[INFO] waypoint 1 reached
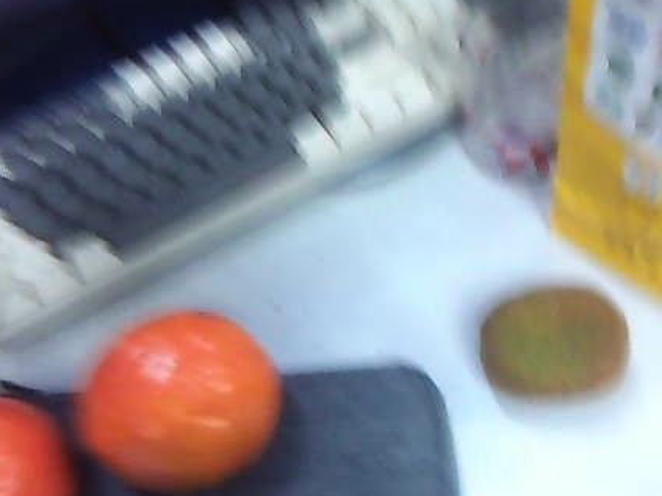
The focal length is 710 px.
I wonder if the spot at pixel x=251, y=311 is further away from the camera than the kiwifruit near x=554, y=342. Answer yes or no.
Yes.

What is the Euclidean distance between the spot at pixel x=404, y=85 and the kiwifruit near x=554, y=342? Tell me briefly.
Approximately 0.213 m.

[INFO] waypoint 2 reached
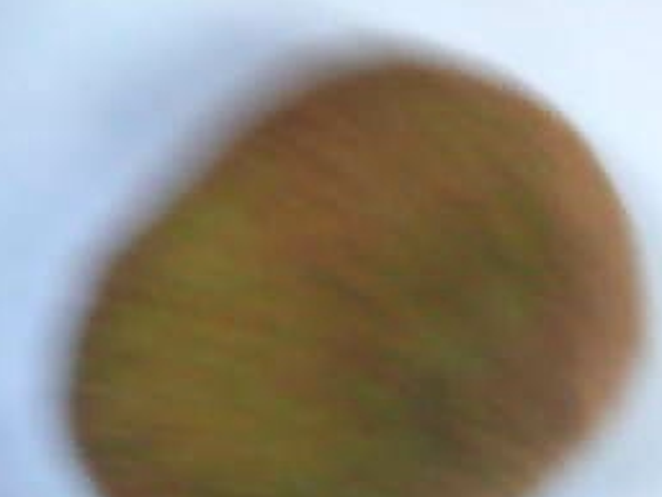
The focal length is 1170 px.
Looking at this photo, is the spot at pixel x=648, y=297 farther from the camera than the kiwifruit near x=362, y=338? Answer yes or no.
Yes.

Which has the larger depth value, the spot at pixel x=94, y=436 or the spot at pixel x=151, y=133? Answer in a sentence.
It would be the spot at pixel x=151, y=133.

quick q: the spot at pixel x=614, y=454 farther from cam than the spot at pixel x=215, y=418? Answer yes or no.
Yes.

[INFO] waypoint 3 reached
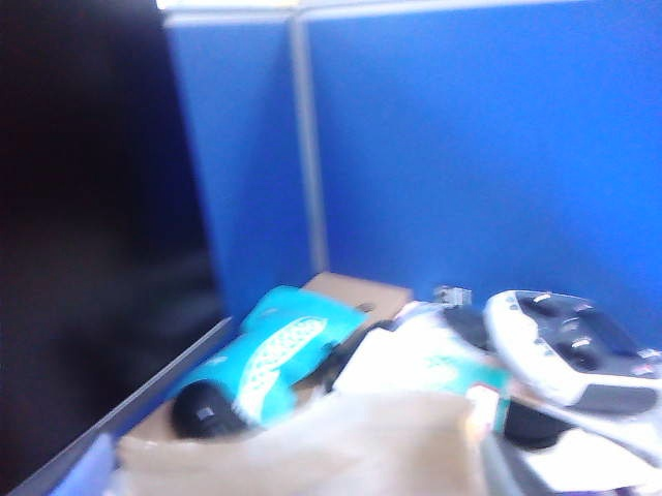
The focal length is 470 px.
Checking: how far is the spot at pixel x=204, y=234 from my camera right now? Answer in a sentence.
I'd estimate 0.404 m.

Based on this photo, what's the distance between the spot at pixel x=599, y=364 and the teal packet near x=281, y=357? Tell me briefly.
Close to 0.347 m.

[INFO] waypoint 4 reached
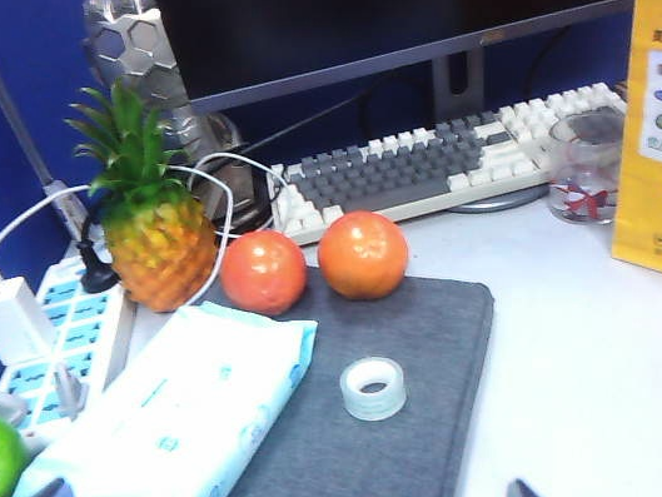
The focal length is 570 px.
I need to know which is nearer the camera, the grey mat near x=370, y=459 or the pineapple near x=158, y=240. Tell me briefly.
Going with the grey mat.

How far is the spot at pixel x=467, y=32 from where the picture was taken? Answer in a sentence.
That's 0.573 m.

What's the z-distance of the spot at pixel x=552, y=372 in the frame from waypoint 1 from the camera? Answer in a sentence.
The camera is 0.314 m from the spot at pixel x=552, y=372 in the frame from waypoint 1.

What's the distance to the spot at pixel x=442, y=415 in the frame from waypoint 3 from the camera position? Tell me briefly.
Estimated at 0.193 m.

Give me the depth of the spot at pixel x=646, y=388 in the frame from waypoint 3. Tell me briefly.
Looks like 0.461 m.

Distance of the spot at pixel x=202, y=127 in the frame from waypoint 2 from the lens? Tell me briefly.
About 0.175 m.

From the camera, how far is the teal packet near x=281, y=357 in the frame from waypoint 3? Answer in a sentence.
It's 0.561 m away.

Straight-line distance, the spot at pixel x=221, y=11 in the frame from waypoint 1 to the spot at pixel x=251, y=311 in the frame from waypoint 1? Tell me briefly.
Around 0.237 m, point to point.

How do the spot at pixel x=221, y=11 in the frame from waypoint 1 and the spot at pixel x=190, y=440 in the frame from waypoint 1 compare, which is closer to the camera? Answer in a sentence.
The spot at pixel x=190, y=440 in the frame from waypoint 1 is in front.

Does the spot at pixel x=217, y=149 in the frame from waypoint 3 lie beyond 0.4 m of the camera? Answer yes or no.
Yes.

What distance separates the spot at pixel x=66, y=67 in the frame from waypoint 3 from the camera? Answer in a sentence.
The camera is 0.276 m from the spot at pixel x=66, y=67 in the frame from waypoint 3.

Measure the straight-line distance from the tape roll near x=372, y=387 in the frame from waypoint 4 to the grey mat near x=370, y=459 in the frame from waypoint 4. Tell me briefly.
Straight line: 0.057 m.

